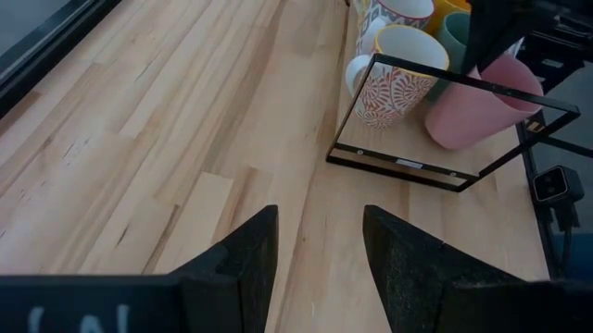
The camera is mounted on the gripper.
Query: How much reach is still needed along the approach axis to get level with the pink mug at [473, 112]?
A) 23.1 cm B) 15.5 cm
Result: A
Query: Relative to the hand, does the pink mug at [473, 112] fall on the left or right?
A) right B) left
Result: A
